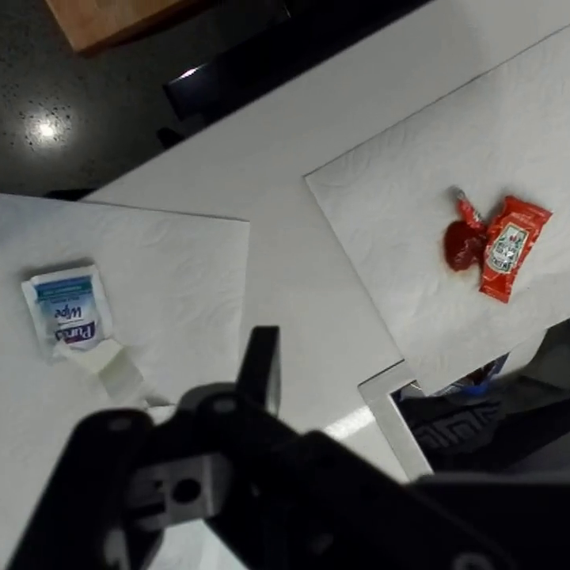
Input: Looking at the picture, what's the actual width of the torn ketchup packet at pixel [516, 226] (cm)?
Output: About 3.0 cm.
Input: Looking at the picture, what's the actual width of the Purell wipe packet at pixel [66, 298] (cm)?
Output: About 4.9 cm.
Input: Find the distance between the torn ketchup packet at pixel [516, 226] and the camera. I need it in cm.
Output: Looks like 40.0 cm.
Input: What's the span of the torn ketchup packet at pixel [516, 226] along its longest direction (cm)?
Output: That's around 6.8 cm.
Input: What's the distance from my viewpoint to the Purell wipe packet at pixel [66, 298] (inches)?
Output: It's roughly 14.9 in from the lens.
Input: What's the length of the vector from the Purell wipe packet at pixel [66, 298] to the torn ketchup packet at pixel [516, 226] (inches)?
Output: Estimated: 12.0 in.
